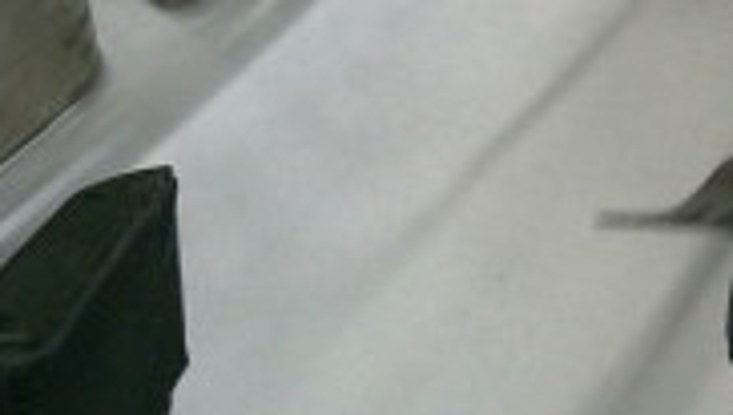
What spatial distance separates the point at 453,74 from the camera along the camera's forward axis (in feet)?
0.808

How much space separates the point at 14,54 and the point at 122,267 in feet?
0.400

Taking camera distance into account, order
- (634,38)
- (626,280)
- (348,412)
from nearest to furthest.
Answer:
(348,412)
(626,280)
(634,38)

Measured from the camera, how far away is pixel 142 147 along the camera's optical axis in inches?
8.92

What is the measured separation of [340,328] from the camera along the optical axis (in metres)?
0.219

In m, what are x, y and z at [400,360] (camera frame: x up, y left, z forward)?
(-0.038, -0.009, 0.218)

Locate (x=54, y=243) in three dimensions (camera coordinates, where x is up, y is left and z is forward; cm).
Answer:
(-0.3, 3.0, 8.4)

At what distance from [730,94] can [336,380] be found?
0.480 ft

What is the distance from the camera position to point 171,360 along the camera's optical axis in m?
0.099

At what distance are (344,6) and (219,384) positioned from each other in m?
0.111

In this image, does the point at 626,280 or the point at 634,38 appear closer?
the point at 626,280

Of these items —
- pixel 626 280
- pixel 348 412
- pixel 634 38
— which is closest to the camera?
pixel 348 412

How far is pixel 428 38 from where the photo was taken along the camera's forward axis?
249 millimetres

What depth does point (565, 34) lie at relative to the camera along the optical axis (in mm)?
257

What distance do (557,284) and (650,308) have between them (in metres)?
0.026

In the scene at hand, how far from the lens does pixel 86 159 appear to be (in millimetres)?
223

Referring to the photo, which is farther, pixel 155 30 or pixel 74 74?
pixel 155 30

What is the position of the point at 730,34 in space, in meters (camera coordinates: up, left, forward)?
(0.054, -0.113, 0.266)

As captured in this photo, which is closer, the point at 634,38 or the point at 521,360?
the point at 521,360

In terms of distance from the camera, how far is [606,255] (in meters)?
0.235

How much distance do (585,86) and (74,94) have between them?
0.141 meters

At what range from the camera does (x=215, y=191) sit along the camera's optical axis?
0.740 feet

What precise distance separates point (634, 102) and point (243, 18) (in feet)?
0.378
